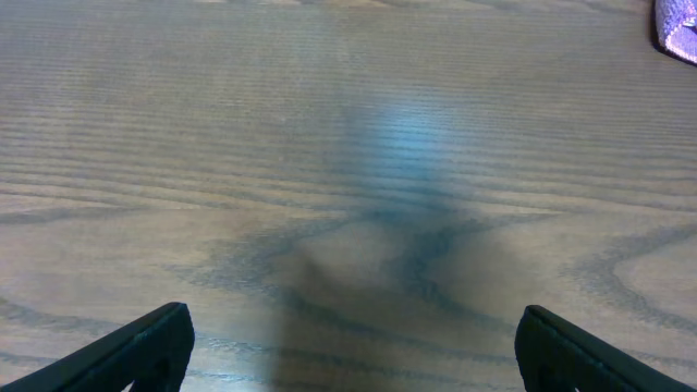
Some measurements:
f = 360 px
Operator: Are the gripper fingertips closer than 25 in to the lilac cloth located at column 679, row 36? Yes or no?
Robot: yes
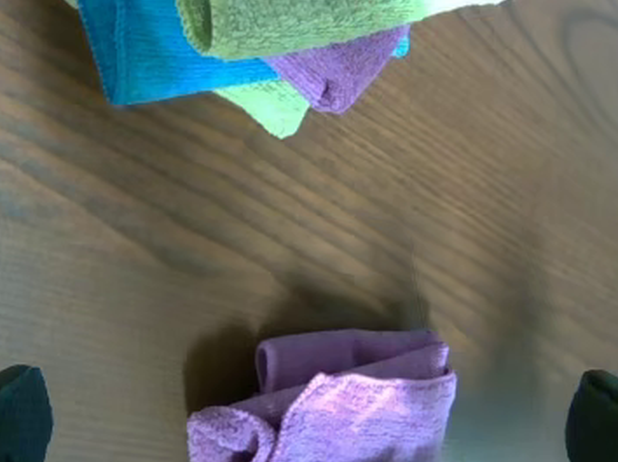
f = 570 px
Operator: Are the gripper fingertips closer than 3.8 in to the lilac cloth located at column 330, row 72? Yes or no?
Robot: no
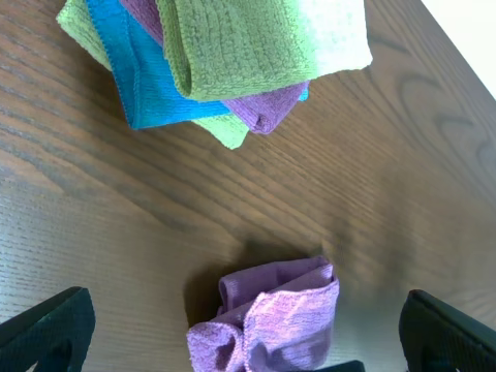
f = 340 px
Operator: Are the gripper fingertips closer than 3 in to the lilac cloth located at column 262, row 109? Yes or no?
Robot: no
